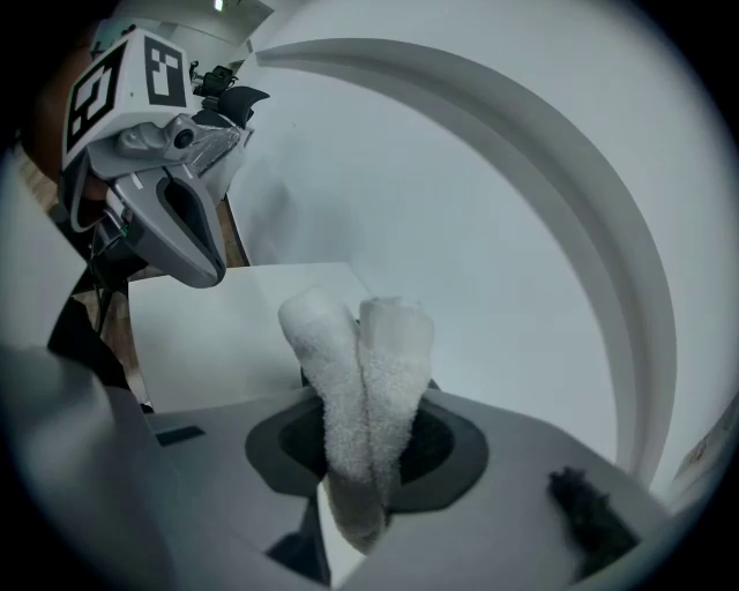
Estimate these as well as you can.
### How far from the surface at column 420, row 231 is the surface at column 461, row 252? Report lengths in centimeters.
approximately 13.1 cm

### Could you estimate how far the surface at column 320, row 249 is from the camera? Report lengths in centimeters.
approximately 71.9 cm

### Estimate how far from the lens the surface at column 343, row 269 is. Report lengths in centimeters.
approximately 59.3 cm

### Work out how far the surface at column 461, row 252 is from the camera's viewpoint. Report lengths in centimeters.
approximately 43.6 cm

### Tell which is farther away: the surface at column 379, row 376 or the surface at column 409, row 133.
the surface at column 409, row 133

